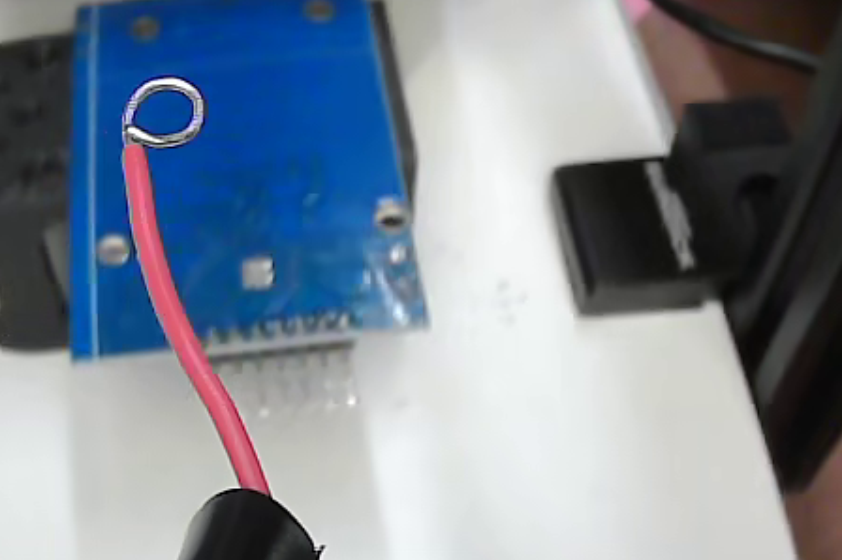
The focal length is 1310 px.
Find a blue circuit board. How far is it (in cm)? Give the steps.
Location: (284, 205)
Opposite edges: (72, 186), (400, 153)
Size in the image = sqrt((400 - 72)^2 + (186 - 153)^2) = 330 px
True size ≈ 8.8 cm
Depth = focal length * true size / size in the image = 1310 * 8.8 / 330 = 34.9 cm
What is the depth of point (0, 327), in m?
0.390
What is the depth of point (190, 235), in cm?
32.6
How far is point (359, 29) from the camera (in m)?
0.370
